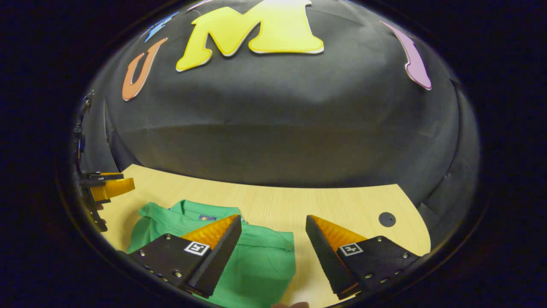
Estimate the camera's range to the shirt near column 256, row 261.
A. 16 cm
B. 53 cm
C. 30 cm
A. 16 cm
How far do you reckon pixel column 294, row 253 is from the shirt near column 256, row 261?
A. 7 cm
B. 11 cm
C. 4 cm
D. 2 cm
A. 7 cm
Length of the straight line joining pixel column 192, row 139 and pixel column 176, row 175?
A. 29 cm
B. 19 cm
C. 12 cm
B. 19 cm
